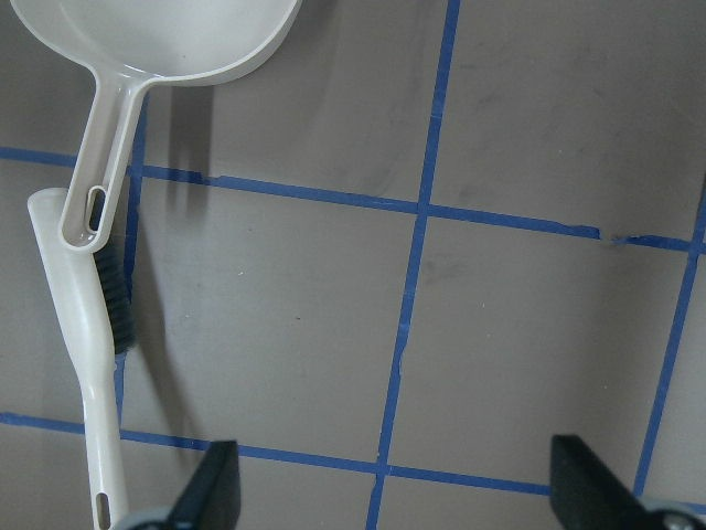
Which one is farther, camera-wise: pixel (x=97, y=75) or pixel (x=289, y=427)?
pixel (x=289, y=427)
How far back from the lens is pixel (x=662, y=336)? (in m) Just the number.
0.444
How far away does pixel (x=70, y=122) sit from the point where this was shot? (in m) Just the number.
0.423
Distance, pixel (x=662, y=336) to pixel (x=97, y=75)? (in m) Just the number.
0.498
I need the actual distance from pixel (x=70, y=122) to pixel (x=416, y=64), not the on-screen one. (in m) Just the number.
0.290
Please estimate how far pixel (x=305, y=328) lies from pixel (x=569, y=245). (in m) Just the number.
0.238
